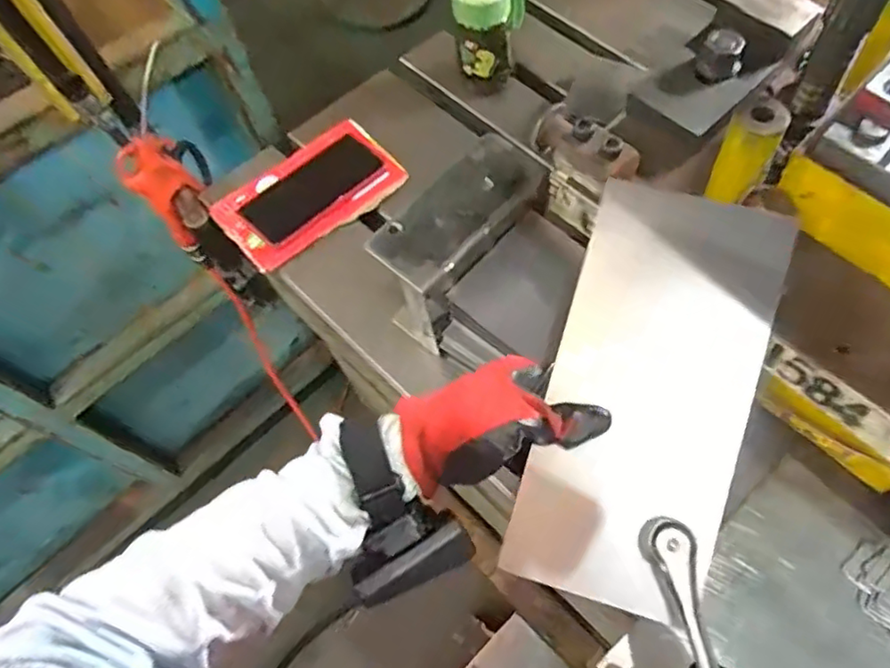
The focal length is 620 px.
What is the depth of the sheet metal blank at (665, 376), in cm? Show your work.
Opposite edges: (709, 199), (592, 602)
Actual size ≈ 25.6 cm
Size in the image = sqrt((709 - 592)^2 + (602 - 199)^2) = 420 px
Depth = focal length * actual size / size in the image = 620 * 25.6 / 420 = 37.8 cm
